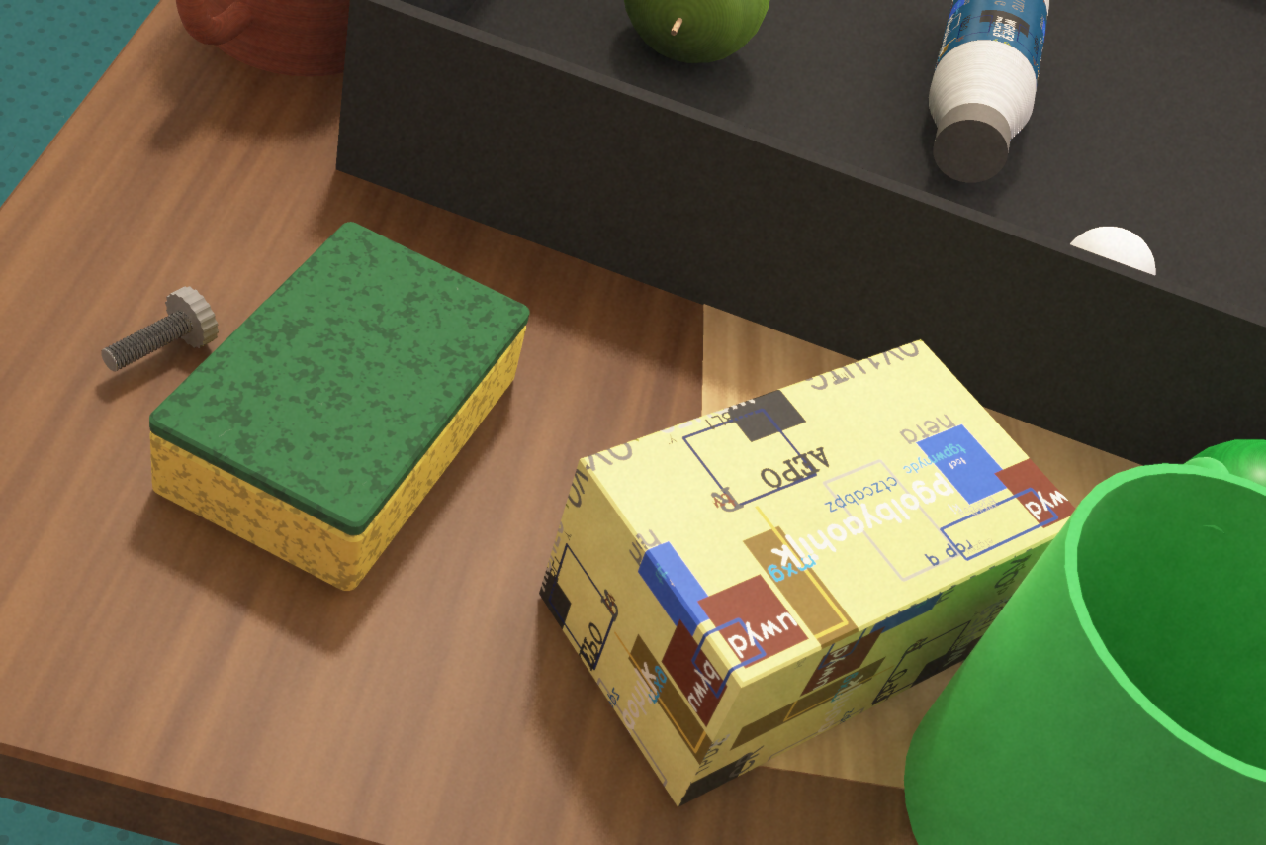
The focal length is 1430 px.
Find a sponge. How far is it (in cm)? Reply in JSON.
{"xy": [337, 404], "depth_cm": 41.3}
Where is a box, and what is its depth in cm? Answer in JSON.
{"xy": [793, 560], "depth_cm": 37.0}
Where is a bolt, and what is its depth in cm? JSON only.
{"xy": [177, 325], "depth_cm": 44.7}
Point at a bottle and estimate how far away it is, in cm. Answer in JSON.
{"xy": [985, 83], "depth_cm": 59.0}
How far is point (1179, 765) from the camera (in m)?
0.312
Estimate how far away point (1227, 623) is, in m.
0.394
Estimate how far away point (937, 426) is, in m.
0.415
